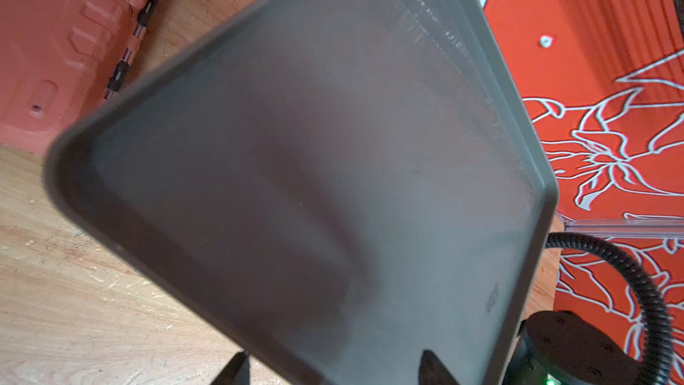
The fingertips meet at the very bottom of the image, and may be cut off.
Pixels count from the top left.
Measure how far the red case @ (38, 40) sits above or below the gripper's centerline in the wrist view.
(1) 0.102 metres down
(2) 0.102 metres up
(2)
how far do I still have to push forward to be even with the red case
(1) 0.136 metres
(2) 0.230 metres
(1)
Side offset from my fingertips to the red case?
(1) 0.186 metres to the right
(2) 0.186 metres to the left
(2)
